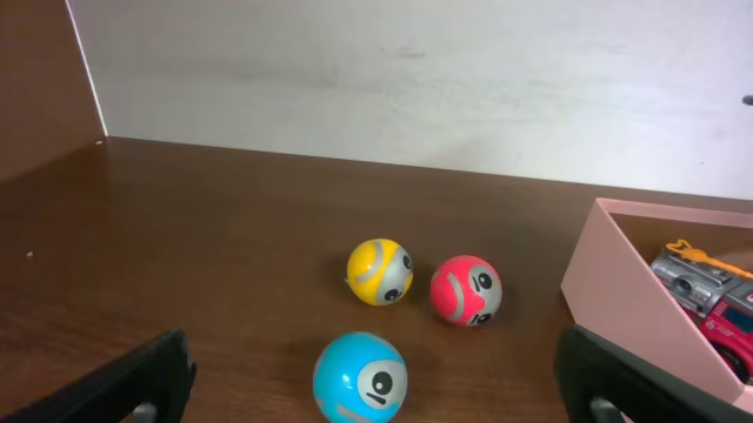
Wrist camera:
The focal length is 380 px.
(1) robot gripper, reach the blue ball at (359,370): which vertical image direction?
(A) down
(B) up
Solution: A
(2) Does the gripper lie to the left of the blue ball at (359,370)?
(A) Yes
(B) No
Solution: B
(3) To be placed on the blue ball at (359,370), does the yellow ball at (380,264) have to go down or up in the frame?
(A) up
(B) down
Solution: B
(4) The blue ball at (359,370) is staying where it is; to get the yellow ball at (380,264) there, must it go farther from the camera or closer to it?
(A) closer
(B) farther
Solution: A
